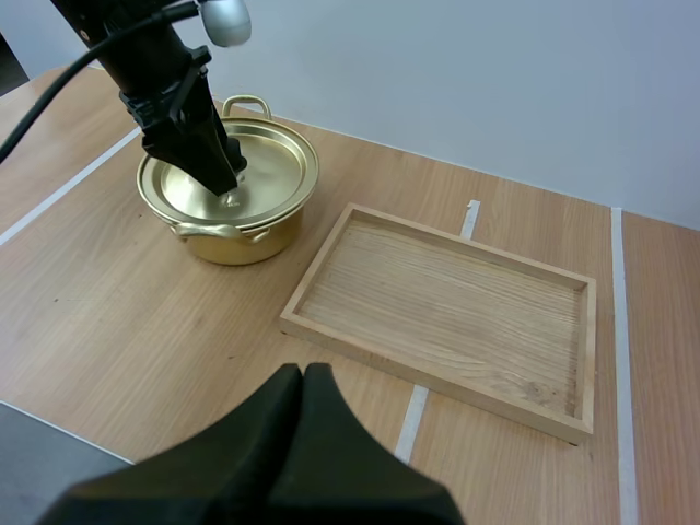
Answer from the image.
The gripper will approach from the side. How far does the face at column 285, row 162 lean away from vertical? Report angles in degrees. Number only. 80
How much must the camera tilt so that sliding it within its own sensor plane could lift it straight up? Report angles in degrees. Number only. 51
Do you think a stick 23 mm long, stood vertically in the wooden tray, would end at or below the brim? no
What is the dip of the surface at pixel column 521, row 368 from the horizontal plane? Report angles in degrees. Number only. 0
